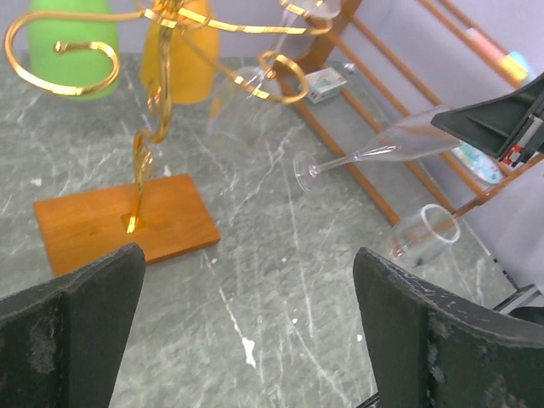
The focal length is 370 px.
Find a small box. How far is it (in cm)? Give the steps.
Pixel: (325, 80)
Edge pixels: (320, 71), (329, 98)
Apparent size = √((329 − 320)² + (98 − 71)²) = 28 px
Physical size ≈ 6.6 cm
Depth = focal length × physical size ÷ apparent size = 370 × 6.6 ÷ 28 = 87.2 cm
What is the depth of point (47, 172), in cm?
49.7
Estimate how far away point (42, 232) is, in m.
0.433
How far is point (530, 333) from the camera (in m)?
0.064
